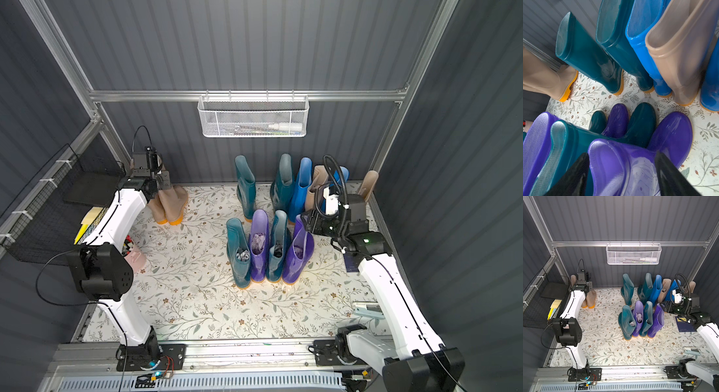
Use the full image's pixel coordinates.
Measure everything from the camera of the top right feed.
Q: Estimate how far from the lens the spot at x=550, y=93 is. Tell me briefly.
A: The spot at x=550, y=93 is at a depth of 583 millimetres.
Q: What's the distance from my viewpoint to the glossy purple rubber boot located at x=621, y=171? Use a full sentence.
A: From the viewpoint of this photo, the glossy purple rubber boot located at x=621, y=171 is 93 millimetres away.
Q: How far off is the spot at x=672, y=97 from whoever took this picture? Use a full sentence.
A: The spot at x=672, y=97 has a depth from the camera of 335 millimetres.
